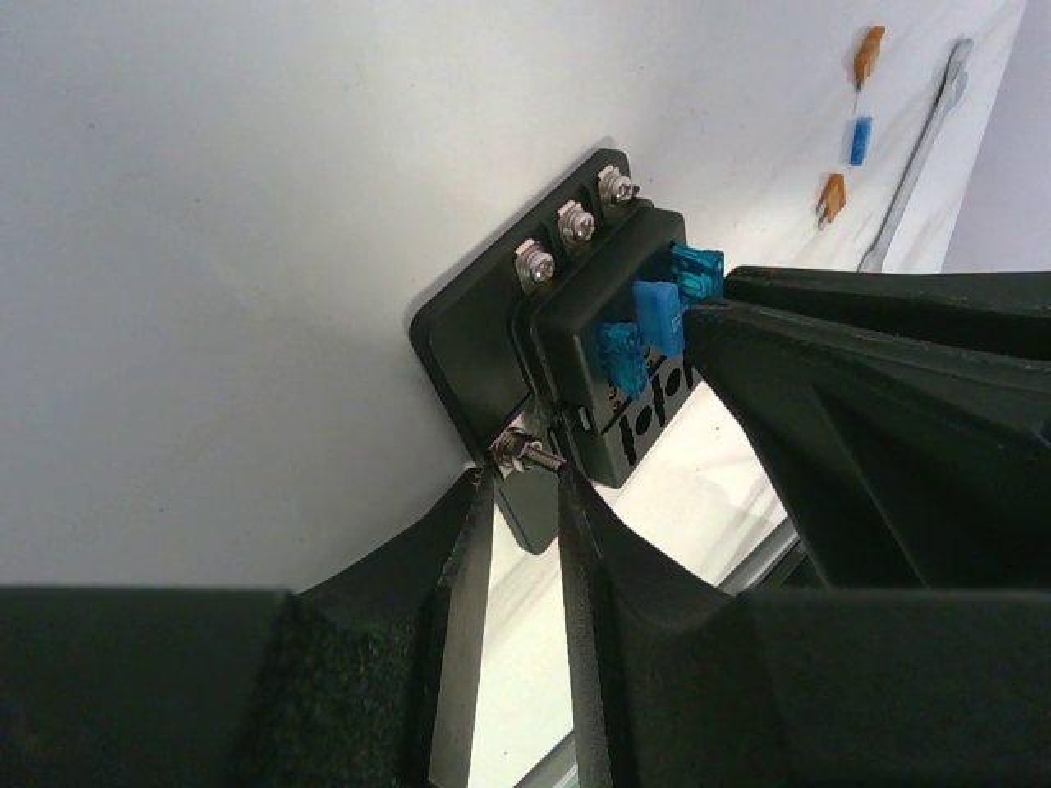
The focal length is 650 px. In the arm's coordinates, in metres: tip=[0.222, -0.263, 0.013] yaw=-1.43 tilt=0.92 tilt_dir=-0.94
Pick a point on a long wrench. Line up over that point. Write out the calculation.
Long wrench: at (954, 82)
Where the gripper would land: (499, 474)
Gap right in the picture ≈ 0.389 m
Gap up in the picture ≈ 0.072 m
Picture right, in the arm's axes = (cos(yaw), sin(yaw)) = (cos(-1.43), sin(-1.43)) = (0.140, -0.990)
Picture up, in the arm's axes = (-sin(yaw), cos(yaw)) = (0.990, 0.140)
Move = gap right × picture right + gap up × picture up = 0.389 × (0.140, -0.990) + 0.072 × (0.990, 0.140) = (0.126, -0.375) m
New position = tip + move = (0.222, -0.263) + (0.126, -0.375) = (0.348, -0.638) m
Length of the move = √(0.126² + (-0.375)²) = 0.396 m
Lined up before moving (within 0.02 m)? 0.396 ≥ 0.02, so no
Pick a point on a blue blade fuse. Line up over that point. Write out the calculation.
Blue blade fuse: at (695, 266)
Where the gripper would land: (499, 474)
Gap right in the picture ≈ 0.044 m
Gap up in the picture ≈ 0.043 m
Picture right, in the arm's axes = (cos(yaw), sin(yaw)) = (cos(-1.43), sin(-1.43)) = (0.140, -0.990)
Picture up, in the arm's axes = (-sin(yaw), cos(yaw)) = (0.990, 0.140)
Move = gap right × picture right + gap up × picture up = 0.044 × (0.140, -0.990) + 0.043 × (0.990, 0.140) = (0.049, -0.038) m
New position = tip + move = (0.222, -0.263) + (0.049, -0.038) = (0.271, -0.301) m
Length of the move = √(0.049² + (-0.038)²) = 0.062 m
Lined up before moving (within 0.02 m)? 0.062 ≥ 0.02, so no
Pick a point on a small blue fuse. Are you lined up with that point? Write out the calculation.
Small blue fuse: at (659, 311)
Where the gripper would land: (499, 474)
Gap right in the picture ≈ 0.029 m
Gap up in the picture ≈ 0.036 m
Picture right, in the arm's axes = (cos(yaw), sin(yaw)) = (cos(-1.43), sin(-1.43)) = (0.140, -0.990)
Picture up, in the arm's axes = (-sin(yaw), cos(yaw)) = (0.990, 0.140)
Move = gap right × picture right + gap up × picture up = 0.029 × (0.140, -0.990) + 0.036 × (0.990, 0.140) = (0.040, -0.024) m
New position = tip + move = (0.222, -0.263) + (0.040, -0.024) = (0.262, -0.287) m
Length of the move = √(0.040² + (-0.024)²) = 0.047 m
Lined up (within 0.02 m)? 0.047 ≥ 0.02, so no
